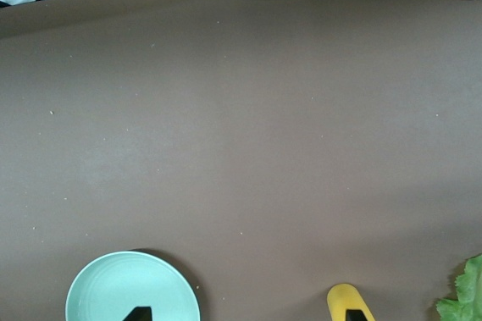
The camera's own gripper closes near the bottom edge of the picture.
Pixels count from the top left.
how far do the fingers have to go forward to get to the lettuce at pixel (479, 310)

~0.280m.

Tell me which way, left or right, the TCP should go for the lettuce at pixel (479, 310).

Right.

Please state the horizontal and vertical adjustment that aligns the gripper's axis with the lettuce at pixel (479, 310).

0.305m to the right, then 0.134m down.

